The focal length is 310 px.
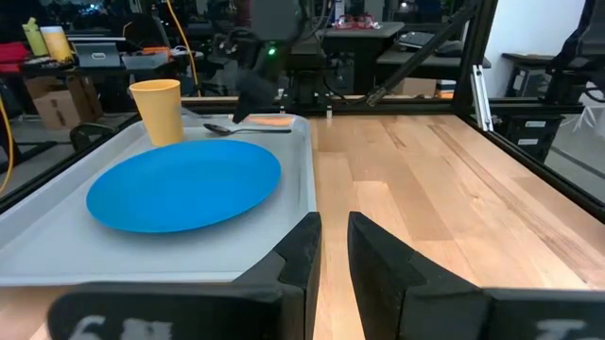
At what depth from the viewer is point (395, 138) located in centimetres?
59.2

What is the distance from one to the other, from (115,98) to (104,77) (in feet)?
5.031

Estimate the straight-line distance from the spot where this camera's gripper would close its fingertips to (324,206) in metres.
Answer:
0.288

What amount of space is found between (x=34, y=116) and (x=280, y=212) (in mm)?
3945

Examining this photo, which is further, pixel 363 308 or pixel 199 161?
pixel 199 161

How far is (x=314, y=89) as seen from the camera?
703 millimetres

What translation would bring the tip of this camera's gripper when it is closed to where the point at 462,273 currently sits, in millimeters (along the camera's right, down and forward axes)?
(142, 78, 183)

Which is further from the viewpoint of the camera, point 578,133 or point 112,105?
point 112,105

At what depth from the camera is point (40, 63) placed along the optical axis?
1.750 metres

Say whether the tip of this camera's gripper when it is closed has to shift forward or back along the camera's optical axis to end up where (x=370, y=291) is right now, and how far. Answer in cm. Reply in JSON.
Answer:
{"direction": "back", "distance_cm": 3.3}

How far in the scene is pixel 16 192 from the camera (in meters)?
0.392

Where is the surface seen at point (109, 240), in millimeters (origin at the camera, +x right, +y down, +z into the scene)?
(-216, 74, 333)

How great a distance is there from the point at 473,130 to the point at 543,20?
2.942m

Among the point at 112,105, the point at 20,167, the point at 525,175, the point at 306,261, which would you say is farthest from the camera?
the point at 112,105

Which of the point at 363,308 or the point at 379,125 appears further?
the point at 379,125

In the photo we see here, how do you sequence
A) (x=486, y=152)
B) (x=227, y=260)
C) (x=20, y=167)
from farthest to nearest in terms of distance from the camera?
(x=20, y=167)
(x=486, y=152)
(x=227, y=260)

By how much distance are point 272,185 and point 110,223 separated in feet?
0.622

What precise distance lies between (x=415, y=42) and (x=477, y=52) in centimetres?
57.9

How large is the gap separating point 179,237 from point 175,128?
0.921 feet

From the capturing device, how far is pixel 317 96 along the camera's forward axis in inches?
27.98

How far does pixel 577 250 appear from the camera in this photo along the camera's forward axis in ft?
1.051

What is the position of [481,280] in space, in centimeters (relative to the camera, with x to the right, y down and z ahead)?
(16.7, 10.1, 28.6)

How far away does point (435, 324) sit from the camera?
45mm

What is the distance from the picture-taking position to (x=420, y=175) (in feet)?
1.520

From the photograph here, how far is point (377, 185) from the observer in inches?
17.29

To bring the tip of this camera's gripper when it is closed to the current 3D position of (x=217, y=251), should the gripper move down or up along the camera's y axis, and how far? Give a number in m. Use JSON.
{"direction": "down", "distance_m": 0.063}

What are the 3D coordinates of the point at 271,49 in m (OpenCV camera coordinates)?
(-0.048, -0.178, 0.440)
